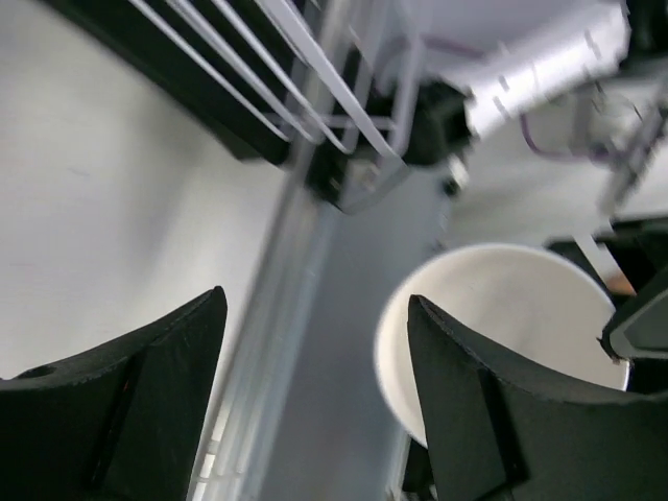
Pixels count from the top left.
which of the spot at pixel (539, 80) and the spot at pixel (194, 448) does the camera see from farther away the spot at pixel (539, 80)
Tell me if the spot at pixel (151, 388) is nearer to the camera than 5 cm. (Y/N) N
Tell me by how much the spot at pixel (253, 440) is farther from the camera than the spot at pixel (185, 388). 29.6 cm
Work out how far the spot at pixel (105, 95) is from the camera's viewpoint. 25.5 cm
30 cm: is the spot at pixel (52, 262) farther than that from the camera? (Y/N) N
